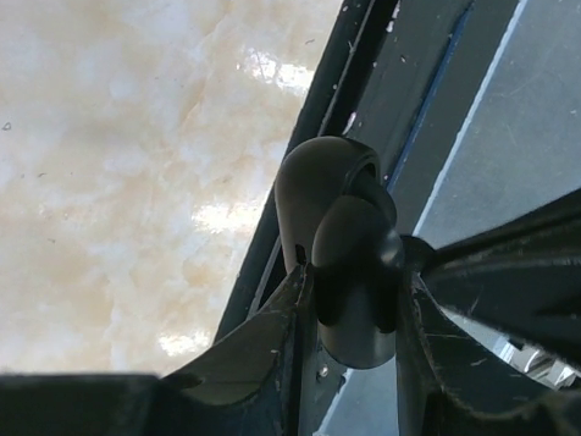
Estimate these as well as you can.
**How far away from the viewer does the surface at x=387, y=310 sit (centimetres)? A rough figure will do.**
13 cm

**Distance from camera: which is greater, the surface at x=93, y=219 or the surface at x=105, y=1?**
the surface at x=93, y=219

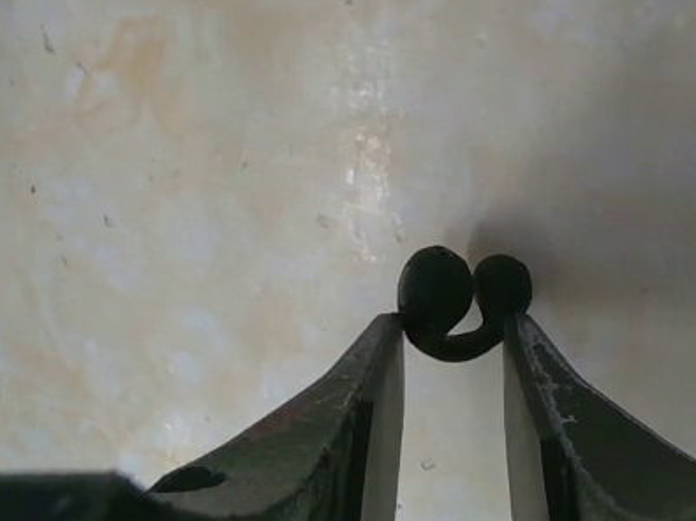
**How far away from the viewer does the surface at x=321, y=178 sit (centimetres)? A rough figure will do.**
17 cm

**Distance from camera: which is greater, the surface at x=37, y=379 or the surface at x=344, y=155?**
the surface at x=37, y=379

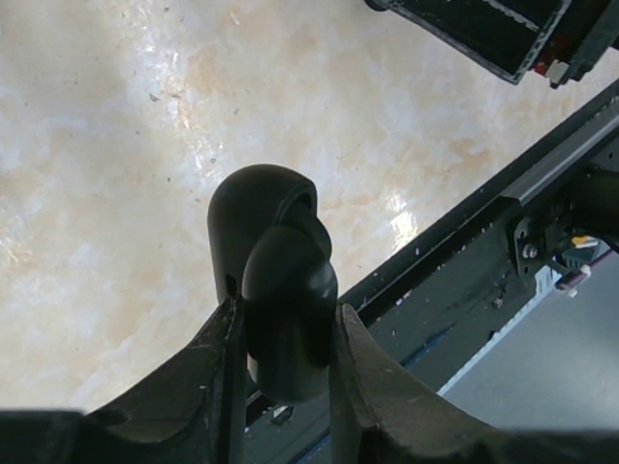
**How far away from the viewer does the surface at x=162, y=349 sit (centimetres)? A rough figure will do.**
30 cm

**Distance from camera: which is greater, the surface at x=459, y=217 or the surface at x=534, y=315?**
the surface at x=534, y=315

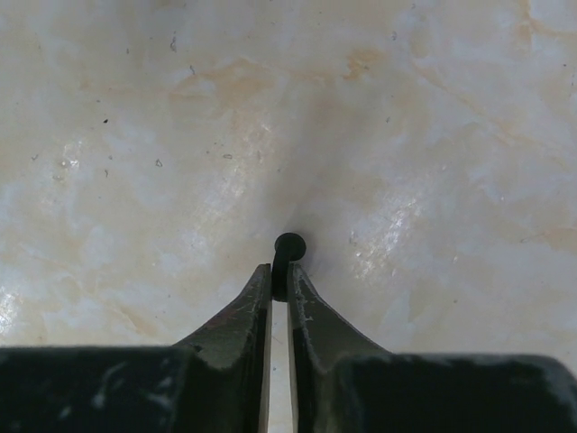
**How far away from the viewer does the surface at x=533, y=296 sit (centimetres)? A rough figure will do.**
16 cm

